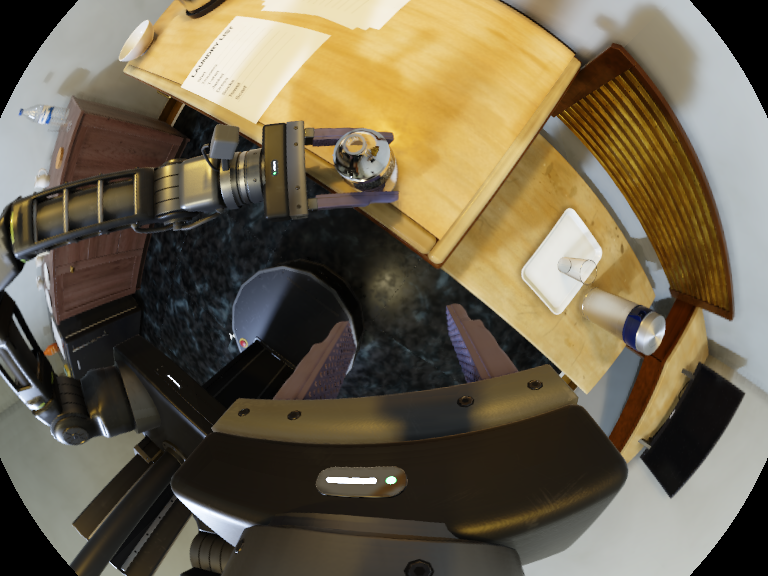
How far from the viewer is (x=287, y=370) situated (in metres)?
0.965

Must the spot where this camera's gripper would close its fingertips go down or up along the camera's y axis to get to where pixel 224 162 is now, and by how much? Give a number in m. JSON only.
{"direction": "up", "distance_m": 0.151}

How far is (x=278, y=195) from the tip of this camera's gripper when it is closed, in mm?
184

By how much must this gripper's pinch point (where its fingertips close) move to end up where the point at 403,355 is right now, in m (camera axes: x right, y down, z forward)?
(0.086, 0.307, 1.047)

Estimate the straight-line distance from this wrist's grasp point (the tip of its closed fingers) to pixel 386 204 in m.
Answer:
0.220

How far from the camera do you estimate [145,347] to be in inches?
13.64

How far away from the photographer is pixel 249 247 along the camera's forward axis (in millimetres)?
1163

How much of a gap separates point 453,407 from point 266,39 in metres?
0.603

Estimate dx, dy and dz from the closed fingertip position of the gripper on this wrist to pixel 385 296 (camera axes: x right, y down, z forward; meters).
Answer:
(-0.004, 0.010, 0.983)

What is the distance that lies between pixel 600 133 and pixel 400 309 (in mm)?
1037

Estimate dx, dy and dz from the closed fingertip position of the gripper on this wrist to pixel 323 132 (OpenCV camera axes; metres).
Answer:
(-0.081, -0.208, 0.063)

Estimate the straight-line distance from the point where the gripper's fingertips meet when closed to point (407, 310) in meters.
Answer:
0.998

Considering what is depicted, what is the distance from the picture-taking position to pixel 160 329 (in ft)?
4.488

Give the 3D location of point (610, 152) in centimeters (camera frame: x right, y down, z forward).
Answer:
(57.6, -34.5, 39.2)

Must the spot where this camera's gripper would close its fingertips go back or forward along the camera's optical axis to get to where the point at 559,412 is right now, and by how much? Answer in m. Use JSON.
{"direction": "back", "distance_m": 0.138}

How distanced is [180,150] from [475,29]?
165.0cm

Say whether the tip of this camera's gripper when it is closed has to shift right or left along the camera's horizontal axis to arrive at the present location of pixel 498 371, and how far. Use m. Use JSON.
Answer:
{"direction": "right", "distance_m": 0.032}

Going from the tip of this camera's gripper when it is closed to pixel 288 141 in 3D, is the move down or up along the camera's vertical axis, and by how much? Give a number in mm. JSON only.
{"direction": "up", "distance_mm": 188}

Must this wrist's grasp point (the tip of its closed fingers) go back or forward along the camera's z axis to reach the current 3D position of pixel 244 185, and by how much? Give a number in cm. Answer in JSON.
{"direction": "forward", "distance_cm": 3.9}

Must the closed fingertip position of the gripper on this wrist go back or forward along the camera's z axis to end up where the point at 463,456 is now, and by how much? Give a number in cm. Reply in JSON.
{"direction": "back", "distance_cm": 14.0}
